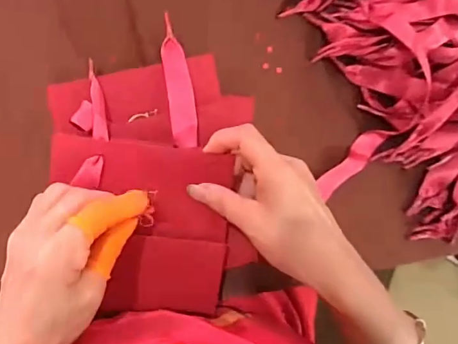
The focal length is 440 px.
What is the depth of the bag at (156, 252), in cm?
33.2
